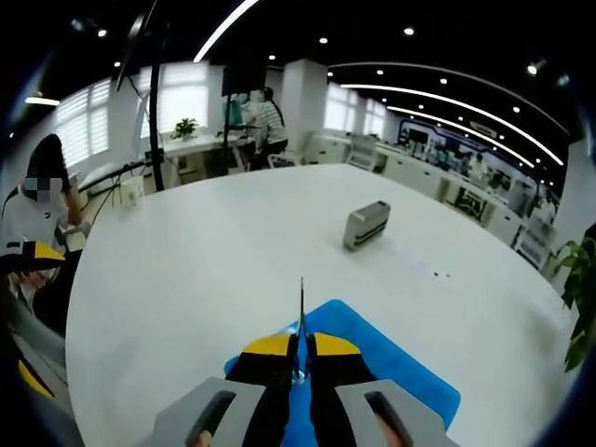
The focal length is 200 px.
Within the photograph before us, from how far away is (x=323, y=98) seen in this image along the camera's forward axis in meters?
3.57

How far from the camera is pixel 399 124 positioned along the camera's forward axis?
192.57 inches

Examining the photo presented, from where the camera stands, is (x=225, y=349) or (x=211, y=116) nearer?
(x=225, y=349)

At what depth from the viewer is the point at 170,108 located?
270.4 centimetres

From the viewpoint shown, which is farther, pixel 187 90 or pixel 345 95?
pixel 345 95

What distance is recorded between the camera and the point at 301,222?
408 mm

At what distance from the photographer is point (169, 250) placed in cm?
28.5

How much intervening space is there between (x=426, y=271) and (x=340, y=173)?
60.9 cm

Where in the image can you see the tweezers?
(302,316)

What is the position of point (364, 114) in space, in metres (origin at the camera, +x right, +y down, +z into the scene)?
(2.018, -3.905, 5.068)

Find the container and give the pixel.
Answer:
(400, 372)

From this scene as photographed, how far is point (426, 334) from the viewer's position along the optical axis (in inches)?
7.74

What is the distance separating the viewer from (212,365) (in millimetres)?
152

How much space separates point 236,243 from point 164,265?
0.424 feet

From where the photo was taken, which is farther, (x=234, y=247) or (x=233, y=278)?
(x=234, y=247)

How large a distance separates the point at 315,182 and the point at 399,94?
610.4cm

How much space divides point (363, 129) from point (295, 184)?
6.01 m

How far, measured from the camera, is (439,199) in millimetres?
2174

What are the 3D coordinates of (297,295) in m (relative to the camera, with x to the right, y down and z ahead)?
(-0.003, 0.073, 0.245)
